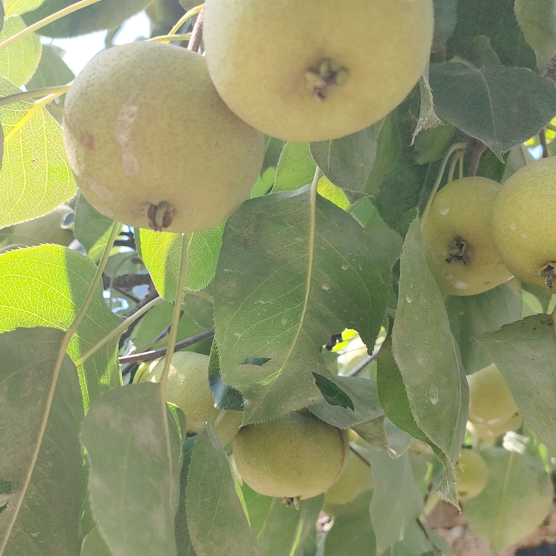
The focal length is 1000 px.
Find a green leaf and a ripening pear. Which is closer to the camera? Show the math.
Green leaf: at (2, 470), depth ≈ 33.8 cm
Ripening pear: at (309, 42), depth ≈ 23.9 cm
Compare the depths: 23.9 < 33.8
Closer to the camera: ripening pear
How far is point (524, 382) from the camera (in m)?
0.344
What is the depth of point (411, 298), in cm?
32.1
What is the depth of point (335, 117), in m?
0.255
